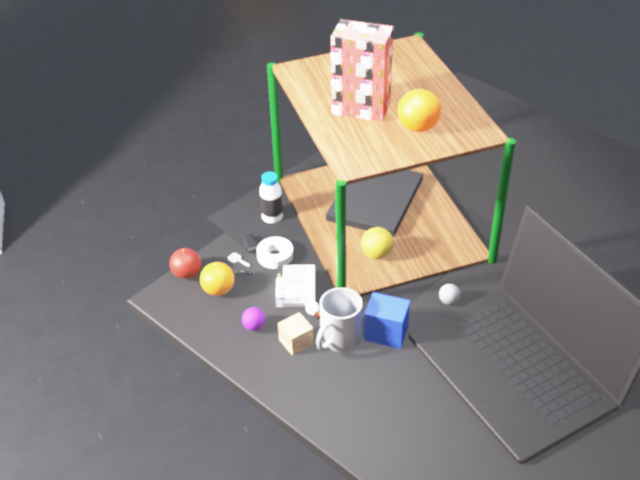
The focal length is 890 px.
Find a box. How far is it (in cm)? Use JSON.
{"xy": [295, 285], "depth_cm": 170.3}
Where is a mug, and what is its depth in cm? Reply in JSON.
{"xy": [340, 328], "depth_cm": 157.5}
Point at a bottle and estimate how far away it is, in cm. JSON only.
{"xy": [271, 198], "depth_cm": 183.4}
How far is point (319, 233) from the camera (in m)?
1.838
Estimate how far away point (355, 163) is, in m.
1.544
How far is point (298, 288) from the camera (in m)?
1.697
